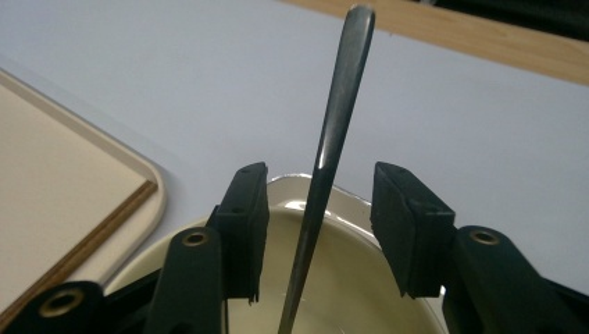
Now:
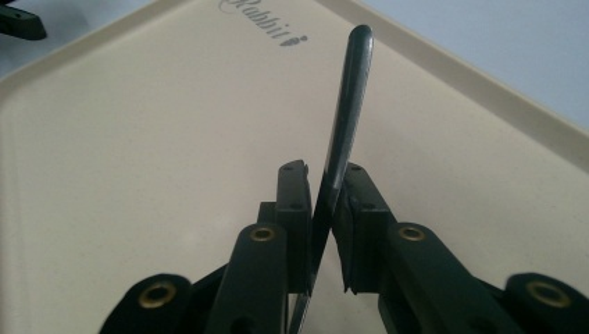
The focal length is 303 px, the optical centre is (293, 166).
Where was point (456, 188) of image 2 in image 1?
[33, 184]
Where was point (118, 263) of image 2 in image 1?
out of view
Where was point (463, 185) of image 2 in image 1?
[39, 181]
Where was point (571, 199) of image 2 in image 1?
[96, 171]
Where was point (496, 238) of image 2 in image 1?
[46, 206]
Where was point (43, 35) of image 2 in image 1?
out of view
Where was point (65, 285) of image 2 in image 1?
out of view
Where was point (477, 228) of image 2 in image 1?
[37, 204]
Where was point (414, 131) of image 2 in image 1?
[19, 154]
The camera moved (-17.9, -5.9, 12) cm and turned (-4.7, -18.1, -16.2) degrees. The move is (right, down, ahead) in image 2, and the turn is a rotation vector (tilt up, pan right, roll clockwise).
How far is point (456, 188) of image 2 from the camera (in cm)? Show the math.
Same point in image 1: (33, 184)
Lens distortion: small
Without the rotation = (33, 184) rotated by (4.7, 18.1, 16.2) degrees = (173, 110)
Disparity in x = 173 - 456 = -283 px
Pixels from centre = 173 - 293 = -120 px
Depth = (focal length * move right - pixels from centre * move ahead) / disparity = (303 * (-17.9) - (-120) * 12) / (-283) = (-5423.7 - (-1440)) / (-283) = -3983.7 / (-283) = 14.1 cm
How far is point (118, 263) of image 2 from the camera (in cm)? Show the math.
Same point in image 1: out of view, so can't triangulate
Estimated depth ~ 14.9 cm
